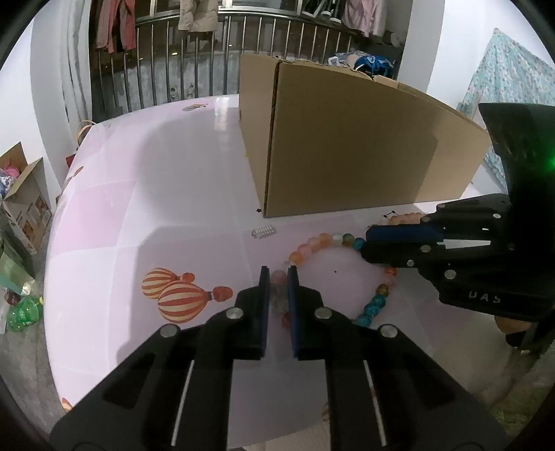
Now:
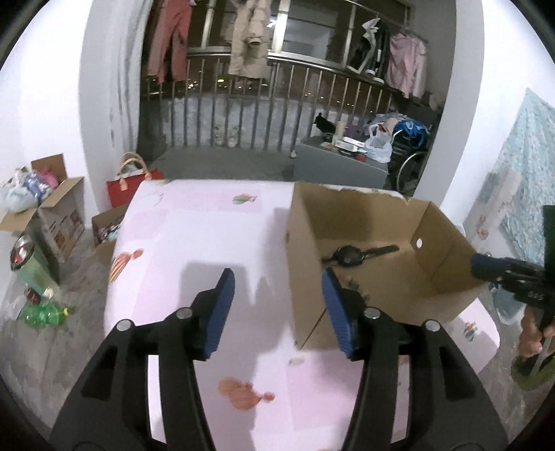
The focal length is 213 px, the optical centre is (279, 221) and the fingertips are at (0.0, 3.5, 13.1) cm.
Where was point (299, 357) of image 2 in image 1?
[264, 227]
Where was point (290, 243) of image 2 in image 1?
[242, 118]
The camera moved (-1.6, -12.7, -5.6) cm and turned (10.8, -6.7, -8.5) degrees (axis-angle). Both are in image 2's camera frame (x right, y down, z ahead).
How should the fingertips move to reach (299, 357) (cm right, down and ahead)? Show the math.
In image 1: (264, 227)
Lens distortion: too large to triangulate
Estimated depth: about 21.4 cm
Right of the camera: about 2.4 cm
Down from the camera: about 16.0 cm
Offset = (right, down, depth) - fingertips = (2.4, 16.0, 21.4) - (0.0, 3.5, 13.1) = (2.4, 12.5, 8.3) cm
Is that point where the fingertips would close? no
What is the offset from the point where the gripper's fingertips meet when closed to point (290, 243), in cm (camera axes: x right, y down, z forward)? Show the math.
In image 1: (242, 118)
Lens distortion: too large to triangulate
Estimated depth: about 32.0 cm
Right of the camera = (x - centre x) * depth / focal length = (290 - 279) * 32.0 / 213 = 1.7 cm
Down from the camera = (y - centre y) * depth / focal length = (243 - 221) * 32.0 / 213 = 3.3 cm
Offset = (right, down, depth) - fingertips = (1.7, 3.3, 32.0) - (0.0, 3.5, 13.1) = (1.7, -0.2, 18.9) cm
Is that point where the fingertips would close? no
